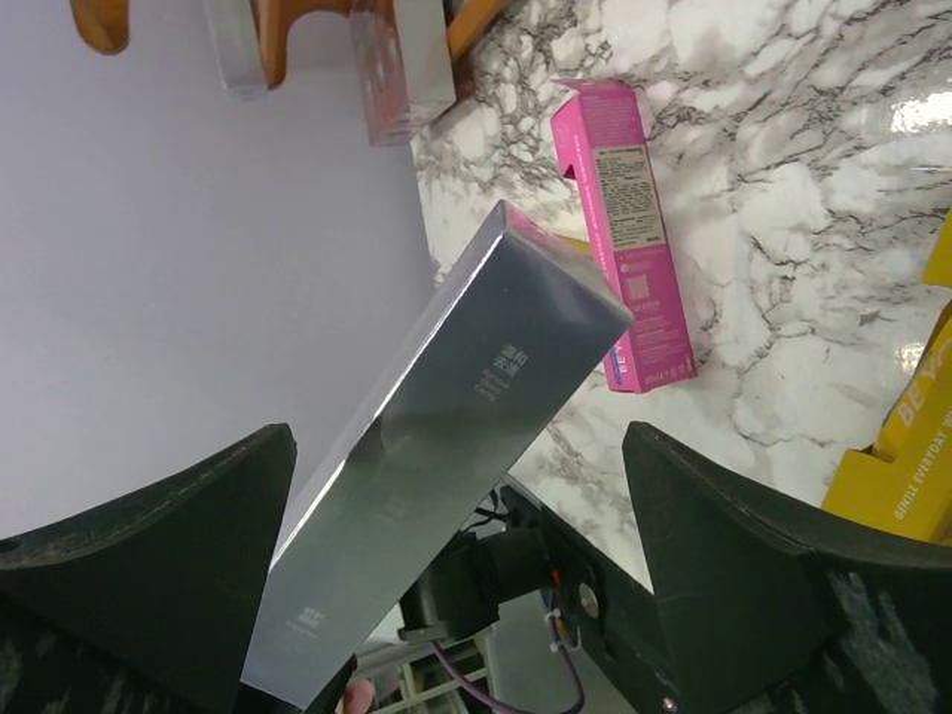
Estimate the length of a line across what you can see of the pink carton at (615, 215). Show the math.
Real size ≈ 16.4 cm
Edge pixels: (586, 81), (654, 387)
Size in the image = √((654 − 586)² + (387 − 81)²) = 313 px
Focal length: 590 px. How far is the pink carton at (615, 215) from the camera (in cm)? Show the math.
Depth = focal length × real size / size in the image = 590 × 16.4 / 313 = 30.9 cm
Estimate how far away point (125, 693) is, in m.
0.079
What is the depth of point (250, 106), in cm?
67.3
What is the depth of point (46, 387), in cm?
64.2
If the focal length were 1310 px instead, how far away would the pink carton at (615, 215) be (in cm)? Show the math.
Depth = focal length × real size / size in the image = 1310 × 16.4 / 313 = 68.6 cm
